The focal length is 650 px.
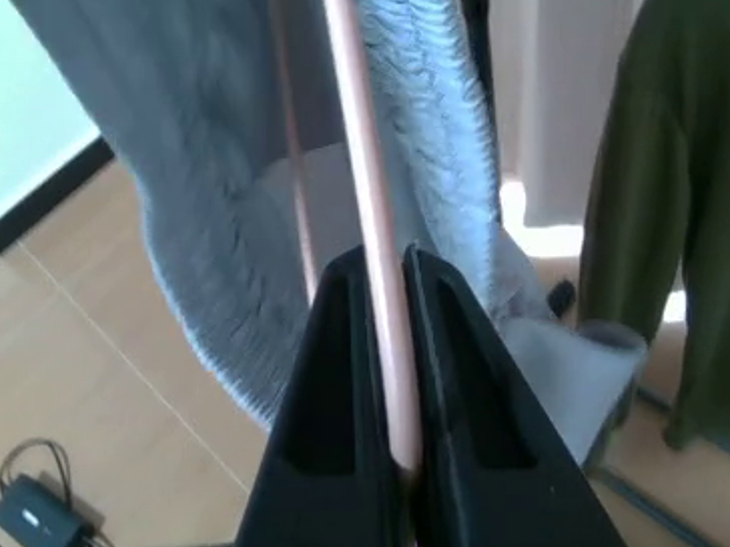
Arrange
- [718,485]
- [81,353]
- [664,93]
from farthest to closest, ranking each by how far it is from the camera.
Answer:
1. [81,353]
2. [718,485]
3. [664,93]

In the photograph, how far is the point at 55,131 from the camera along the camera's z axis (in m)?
1.853

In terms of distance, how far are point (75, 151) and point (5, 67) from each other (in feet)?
1.025

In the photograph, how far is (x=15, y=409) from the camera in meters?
1.468

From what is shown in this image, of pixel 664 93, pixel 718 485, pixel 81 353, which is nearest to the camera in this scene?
pixel 664 93

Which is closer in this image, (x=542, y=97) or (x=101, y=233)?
(x=542, y=97)

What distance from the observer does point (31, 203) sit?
1.815m

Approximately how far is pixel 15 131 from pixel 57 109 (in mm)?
133

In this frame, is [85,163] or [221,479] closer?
[221,479]

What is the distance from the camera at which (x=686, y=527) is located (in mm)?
981

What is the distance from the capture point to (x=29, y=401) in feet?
4.830

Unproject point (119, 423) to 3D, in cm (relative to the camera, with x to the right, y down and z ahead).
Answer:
(-53.4, 32.7, 137.9)

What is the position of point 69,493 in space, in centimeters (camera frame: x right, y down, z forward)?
(-62.0, 46.2, 131.6)

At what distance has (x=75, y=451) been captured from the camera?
4.483 feet

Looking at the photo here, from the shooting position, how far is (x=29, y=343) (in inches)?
61.67

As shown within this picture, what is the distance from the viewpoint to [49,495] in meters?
1.271

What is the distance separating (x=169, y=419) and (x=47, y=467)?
0.980ft

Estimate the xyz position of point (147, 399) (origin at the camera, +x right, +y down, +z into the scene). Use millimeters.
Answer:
(-475, 276, 1390)

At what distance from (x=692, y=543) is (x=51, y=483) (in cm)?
121.9

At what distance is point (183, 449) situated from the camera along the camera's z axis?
4.276 feet

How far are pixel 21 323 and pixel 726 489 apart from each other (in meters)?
1.563

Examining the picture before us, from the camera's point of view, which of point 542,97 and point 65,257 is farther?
point 65,257

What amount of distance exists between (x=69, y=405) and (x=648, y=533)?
3.920ft
